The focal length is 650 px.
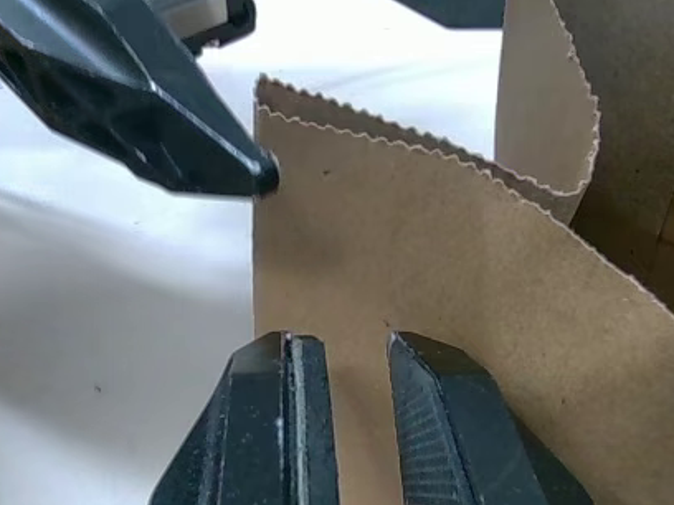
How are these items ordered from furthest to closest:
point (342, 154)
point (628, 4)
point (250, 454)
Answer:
point (628, 4) > point (342, 154) > point (250, 454)

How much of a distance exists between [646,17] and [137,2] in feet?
0.299

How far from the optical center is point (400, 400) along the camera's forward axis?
0.092 meters

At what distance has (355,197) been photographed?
0.092m

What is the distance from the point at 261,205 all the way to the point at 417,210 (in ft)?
0.091

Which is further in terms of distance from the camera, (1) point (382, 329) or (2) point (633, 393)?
(1) point (382, 329)

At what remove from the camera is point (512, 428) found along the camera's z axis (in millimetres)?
72

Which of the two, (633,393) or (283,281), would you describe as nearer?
(633,393)

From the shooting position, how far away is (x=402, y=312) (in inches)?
3.70

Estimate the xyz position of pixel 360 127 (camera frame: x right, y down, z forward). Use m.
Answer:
(0.003, -0.017, 0.090)

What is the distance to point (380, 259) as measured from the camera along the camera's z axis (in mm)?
93

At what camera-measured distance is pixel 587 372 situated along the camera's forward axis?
74mm

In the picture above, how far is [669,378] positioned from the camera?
6.8 cm

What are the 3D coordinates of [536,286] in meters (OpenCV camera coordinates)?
(0.023, 0.004, 0.077)

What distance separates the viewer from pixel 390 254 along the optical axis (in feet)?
0.300

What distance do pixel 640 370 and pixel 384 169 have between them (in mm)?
39

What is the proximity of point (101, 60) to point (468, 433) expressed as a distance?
0.227 feet

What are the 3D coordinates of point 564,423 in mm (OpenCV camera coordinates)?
(27, 20, 78)

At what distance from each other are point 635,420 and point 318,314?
49mm

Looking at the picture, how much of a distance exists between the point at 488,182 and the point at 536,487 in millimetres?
34

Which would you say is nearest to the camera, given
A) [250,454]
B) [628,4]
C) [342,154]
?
[250,454]

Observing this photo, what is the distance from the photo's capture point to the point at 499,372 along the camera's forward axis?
0.084m

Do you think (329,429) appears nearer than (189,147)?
Yes
